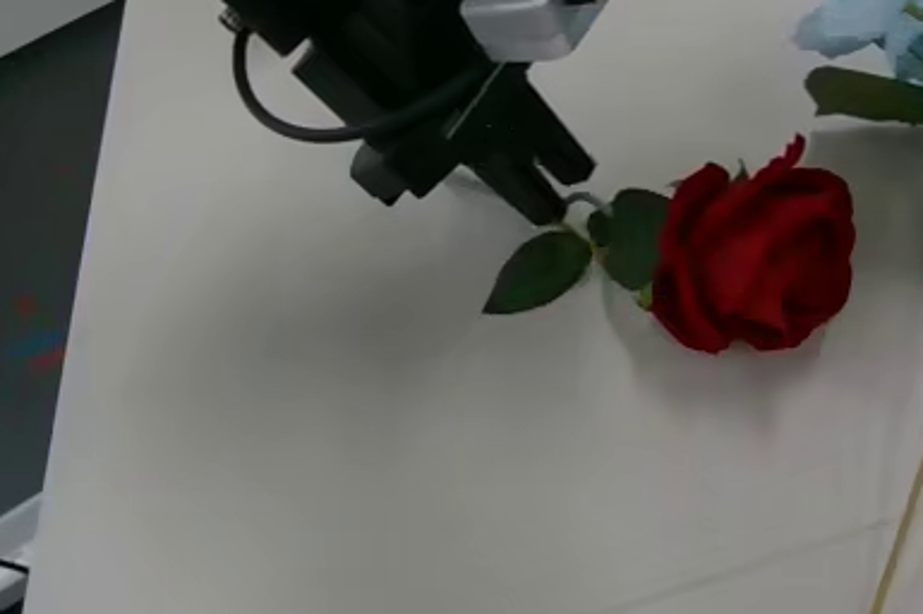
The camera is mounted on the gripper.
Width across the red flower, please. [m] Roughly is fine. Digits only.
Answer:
0.08
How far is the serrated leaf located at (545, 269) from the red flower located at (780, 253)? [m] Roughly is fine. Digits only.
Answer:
0.14
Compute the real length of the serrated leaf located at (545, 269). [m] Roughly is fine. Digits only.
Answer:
0.06
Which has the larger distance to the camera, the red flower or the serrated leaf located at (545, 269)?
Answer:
serrated leaf
